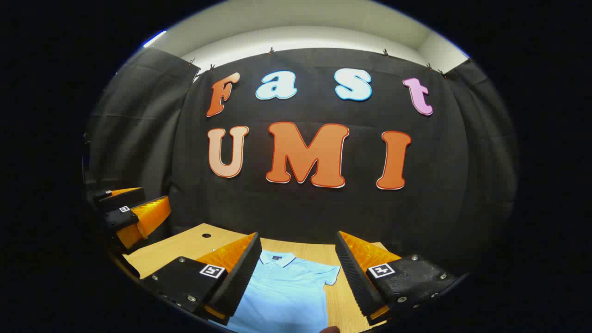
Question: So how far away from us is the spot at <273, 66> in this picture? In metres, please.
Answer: I'd estimate 0.677 m.

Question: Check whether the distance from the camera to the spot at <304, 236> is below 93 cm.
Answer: Yes

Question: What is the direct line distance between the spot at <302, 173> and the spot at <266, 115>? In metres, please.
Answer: Estimated: 0.365 m.

